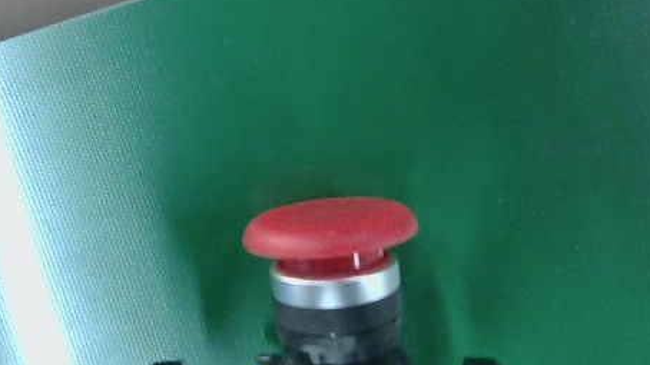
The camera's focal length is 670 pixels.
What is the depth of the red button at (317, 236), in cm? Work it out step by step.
Actual size: about 3.9 cm
Opposite edges: (244, 236), (411, 236)
Size in the image = 411 - 244 = 167 px
Distance = focal length * actual size / size in the image = 670 * 3.9 / 167 = 15.6 cm
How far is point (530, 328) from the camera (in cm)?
16.9
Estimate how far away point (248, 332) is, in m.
0.169
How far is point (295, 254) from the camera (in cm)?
14.9
